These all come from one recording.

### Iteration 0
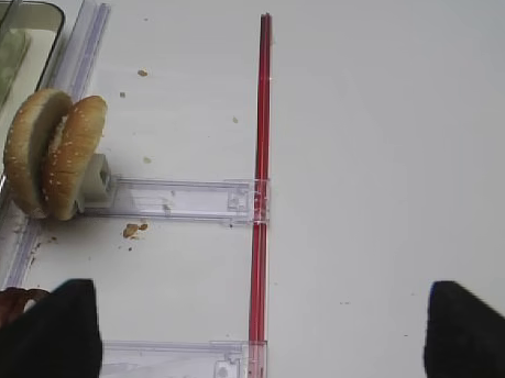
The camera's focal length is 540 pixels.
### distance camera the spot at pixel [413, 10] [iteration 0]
55.7 cm


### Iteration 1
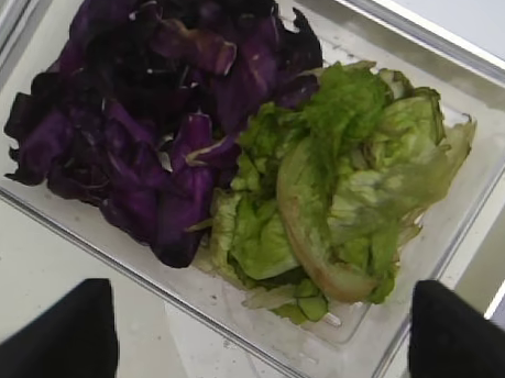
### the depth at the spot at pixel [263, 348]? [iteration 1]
25.1 cm


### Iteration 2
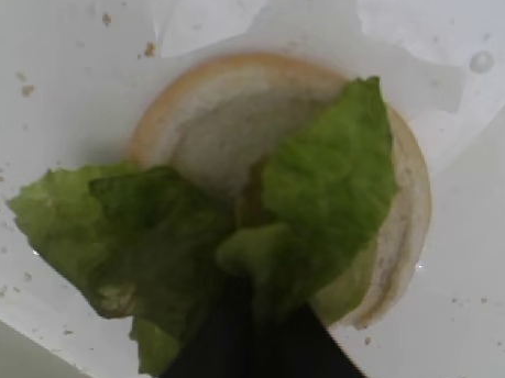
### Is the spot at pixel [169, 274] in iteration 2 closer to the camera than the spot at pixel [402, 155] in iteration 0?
yes

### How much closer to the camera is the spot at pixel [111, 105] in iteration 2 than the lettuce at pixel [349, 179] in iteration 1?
5.3 cm

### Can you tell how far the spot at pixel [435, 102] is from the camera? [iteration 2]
14.8 cm

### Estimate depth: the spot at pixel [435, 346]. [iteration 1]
10.4 cm

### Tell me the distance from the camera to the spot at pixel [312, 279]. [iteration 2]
10.8 cm

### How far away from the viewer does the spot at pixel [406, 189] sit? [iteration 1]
21.0 cm

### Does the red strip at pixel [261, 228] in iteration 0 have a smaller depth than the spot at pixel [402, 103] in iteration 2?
no

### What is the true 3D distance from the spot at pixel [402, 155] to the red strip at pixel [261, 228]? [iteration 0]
13.8 cm

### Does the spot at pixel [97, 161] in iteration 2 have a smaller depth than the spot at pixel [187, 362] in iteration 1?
yes

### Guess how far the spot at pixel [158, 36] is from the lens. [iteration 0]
52.2 cm

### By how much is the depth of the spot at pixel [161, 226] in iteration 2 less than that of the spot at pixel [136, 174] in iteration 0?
29.3 cm

